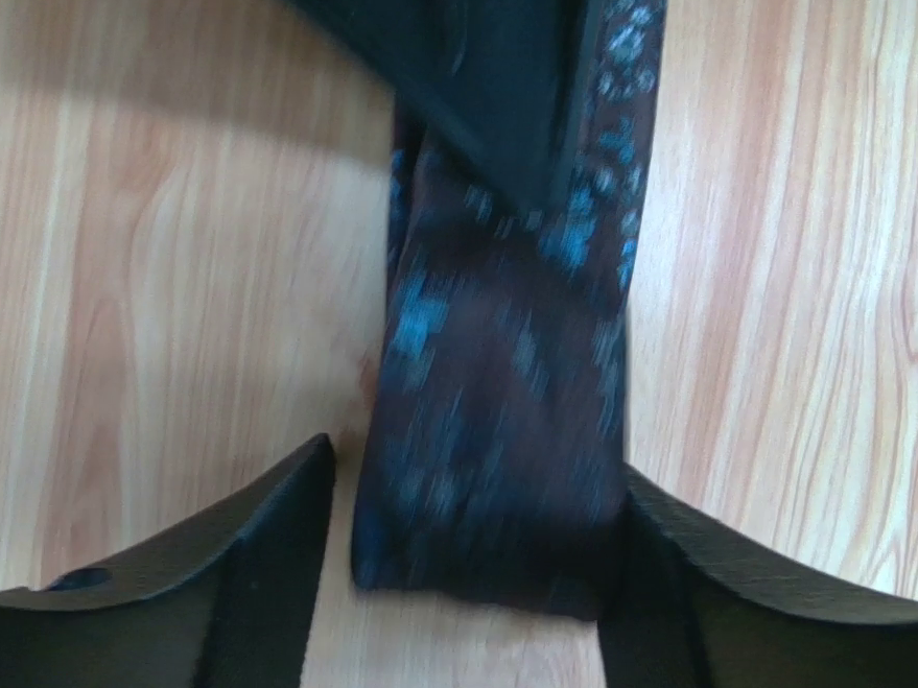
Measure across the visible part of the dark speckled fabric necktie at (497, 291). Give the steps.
Real span ≈ 4.1 cm
Edges: (390, 280), (624, 305)
Apparent span = √((624 - 390)² + (305 - 280)²) = 235 px
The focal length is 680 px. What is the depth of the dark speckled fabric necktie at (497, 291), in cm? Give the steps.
Distance from the camera = focal length · real span / apparent span = 680 · 4.1 / 235 = 11.9 cm
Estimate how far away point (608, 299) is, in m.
0.12
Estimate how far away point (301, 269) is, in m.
0.15
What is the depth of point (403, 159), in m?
0.14
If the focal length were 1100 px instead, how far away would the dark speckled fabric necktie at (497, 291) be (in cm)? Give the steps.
Distance from the camera = focal length · real span / apparent span = 1100 · 4.1 / 235 = 19.2 cm
